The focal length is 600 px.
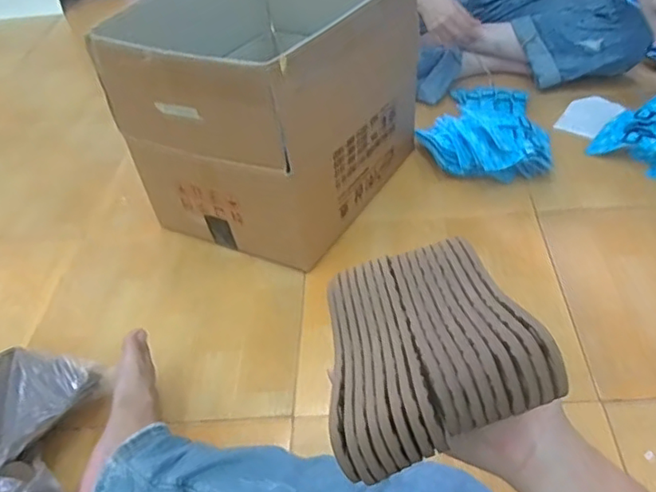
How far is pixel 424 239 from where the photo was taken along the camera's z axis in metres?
1.02

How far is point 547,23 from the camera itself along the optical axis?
1.31m

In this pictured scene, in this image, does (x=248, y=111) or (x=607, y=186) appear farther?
(x=607, y=186)

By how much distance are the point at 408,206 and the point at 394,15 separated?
0.32m

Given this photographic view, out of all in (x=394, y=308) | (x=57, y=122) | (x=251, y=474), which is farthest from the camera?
(x=57, y=122)

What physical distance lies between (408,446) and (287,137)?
0.61 m

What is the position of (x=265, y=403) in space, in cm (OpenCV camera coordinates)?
(-8.0, 20.9, 78.2)

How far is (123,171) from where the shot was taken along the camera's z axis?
48.87 inches

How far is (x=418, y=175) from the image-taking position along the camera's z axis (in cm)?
117.5

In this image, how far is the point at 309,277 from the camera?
3.108 feet

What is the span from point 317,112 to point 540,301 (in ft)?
1.41

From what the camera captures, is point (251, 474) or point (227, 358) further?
point (227, 358)

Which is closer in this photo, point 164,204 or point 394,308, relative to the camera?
point 394,308

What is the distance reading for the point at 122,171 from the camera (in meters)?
1.24

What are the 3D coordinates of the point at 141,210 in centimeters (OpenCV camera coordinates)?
(-33.7, -6.0, 114.6)

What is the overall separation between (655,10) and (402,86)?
1.781 feet

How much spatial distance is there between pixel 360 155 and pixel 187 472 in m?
0.57

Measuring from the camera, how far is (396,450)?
260 millimetres

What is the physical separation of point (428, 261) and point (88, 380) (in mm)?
575

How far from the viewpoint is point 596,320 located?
0.83 meters

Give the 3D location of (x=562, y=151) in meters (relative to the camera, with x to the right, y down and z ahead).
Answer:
(0.469, -0.188, 1.163)

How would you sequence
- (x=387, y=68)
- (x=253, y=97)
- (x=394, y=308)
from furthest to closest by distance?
1. (x=387, y=68)
2. (x=253, y=97)
3. (x=394, y=308)

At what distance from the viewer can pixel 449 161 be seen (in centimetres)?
111.1
